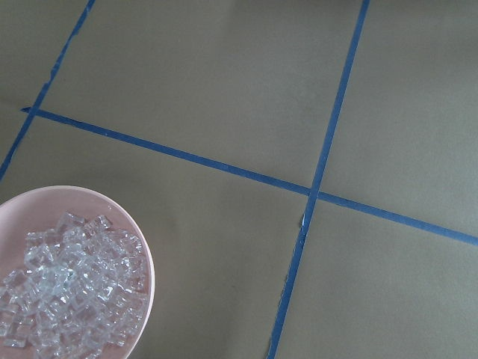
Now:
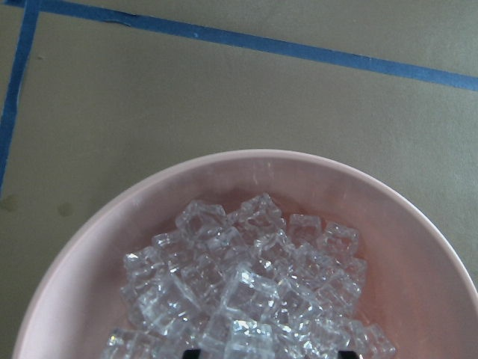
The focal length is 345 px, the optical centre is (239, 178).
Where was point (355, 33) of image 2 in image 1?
[190, 141]
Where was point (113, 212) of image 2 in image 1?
[12, 203]
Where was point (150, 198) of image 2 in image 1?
[33, 202]
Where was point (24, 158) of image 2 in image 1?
[6, 185]
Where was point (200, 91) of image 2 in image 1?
[101, 162]
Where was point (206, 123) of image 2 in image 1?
[99, 179]
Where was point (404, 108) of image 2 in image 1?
[209, 184]
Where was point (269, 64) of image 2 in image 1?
[140, 152]
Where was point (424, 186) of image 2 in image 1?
[212, 230]
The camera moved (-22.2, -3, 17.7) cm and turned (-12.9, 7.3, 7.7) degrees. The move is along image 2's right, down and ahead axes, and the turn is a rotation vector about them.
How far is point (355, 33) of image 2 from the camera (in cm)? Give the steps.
Same point in image 1: (190, 141)
Lens distortion: small
Without the rotation = (190, 141) rotated by (12.9, -7.3, -7.7) degrees = (130, 68)
Shift in x = 130 − 355 = -225 px
Pixels from centre = 130 − 239 = -109 px
Depth = (focal length × move right − pixels from centre × move ahead) ÷ shift = (345 × (-22.2) − (-109) × 17.7) ÷ (-225) = (-7659 − (-1929.3)) ÷ (-225) = -5729.7 ÷ (-225) = 25.5 cm
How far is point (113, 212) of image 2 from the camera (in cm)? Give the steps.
Same point in image 1: (12, 203)
Lens distortion: small
Without the rotation = (12, 203) rotated by (12.9, -7.3, -7.7) degrees = (-56, 160)
Shift in x = -56 − 113 = -169 px
Pixels from centre = -56 − 239 = -295 px
Depth = (focal length × move right − pixels from centre × move ahead) ÷ shift = (345 × (-22.2) − (-295) × 17.7) ÷ (-169) = (-7659 − (-5221.5)) ÷ (-169) = -2437.5 ÷ (-169) = 14.4 cm
